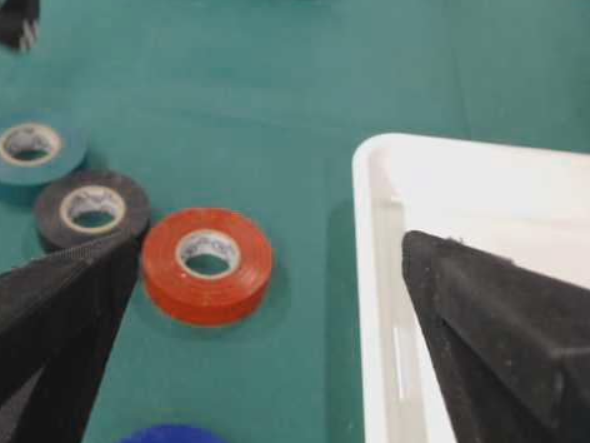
the point at (400,167) camera range ... 50.9 cm
lens-to-point at (139,283) distance ... 45.4 cm
depth reading for the point at (510,133) ... 59.0 cm
